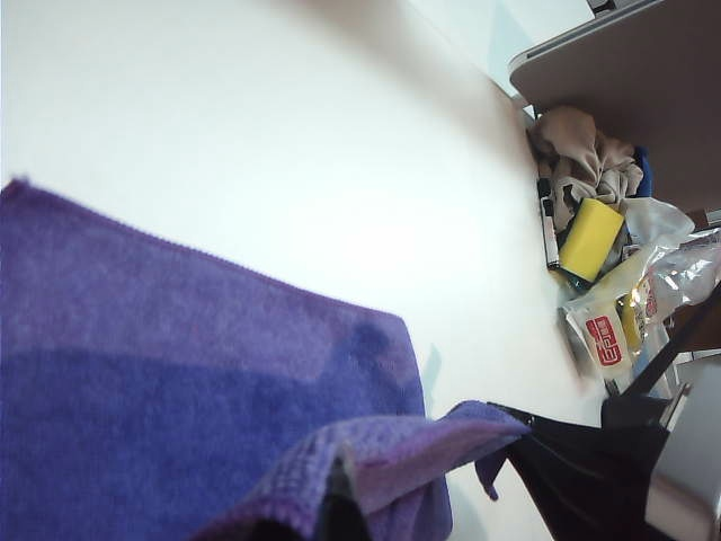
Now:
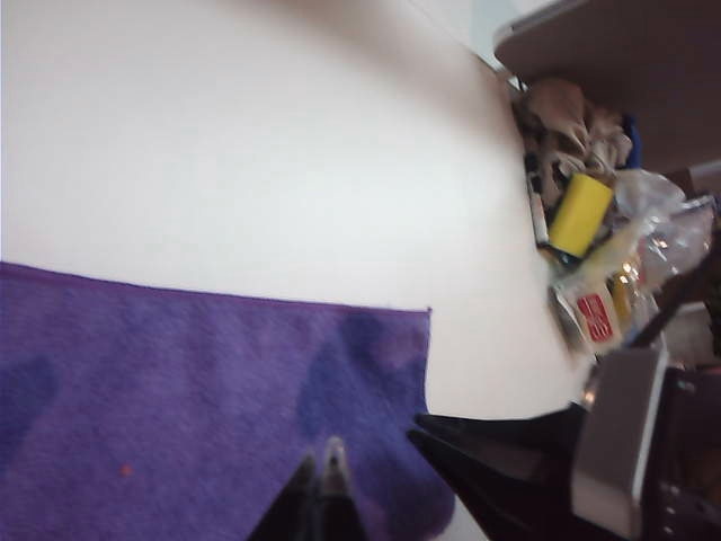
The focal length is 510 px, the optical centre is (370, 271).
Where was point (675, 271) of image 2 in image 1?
[686, 299]
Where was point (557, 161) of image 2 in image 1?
[568, 186]
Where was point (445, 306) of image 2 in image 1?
[454, 307]
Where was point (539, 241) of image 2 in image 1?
[549, 262]
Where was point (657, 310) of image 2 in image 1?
[667, 338]
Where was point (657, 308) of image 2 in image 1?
[667, 336]
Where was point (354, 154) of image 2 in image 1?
[372, 153]
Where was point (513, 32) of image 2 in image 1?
[528, 59]
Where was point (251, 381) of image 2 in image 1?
[266, 341]
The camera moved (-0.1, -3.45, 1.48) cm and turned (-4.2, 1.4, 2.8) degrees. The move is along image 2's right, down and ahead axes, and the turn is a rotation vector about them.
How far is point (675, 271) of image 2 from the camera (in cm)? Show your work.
Match in image 1: (686, 299)
Lens distortion: small
Without the rotation = (686, 299) rotated by (4.2, -1.4, -2.8) degrees = (669, 247)
Parallax in y = 247 - 271 = -24 px
Pixels from centre = 247 - 271 = -24 px
Depth = (focal length * move down - pixels from centre * move ahead) / parallax = (510 * (-3.45) - (-24) * 1.48) / (-24) = (-1759.5 - (-35.52)) / (-24) = -1723.98 / (-24) = 71.8 cm
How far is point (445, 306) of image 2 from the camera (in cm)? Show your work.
Match in image 1: (454, 307)
Lens distortion: small
Without the rotation = (454, 307) rotated by (4.2, -1.4, -2.8) degrees = (442, 266)
Parallax in y = 266 - 306 = -40 px
Pixels from centre = 266 - 271 = -5 px
Depth = (focal length * move down - pixels from centre * move ahead) / parallax = (510 * (-3.45) - (-5) * 1.48) / (-40) = (-1759.5 - (-7.4)) / (-40) = -1752.1 / (-40) = 43.8 cm
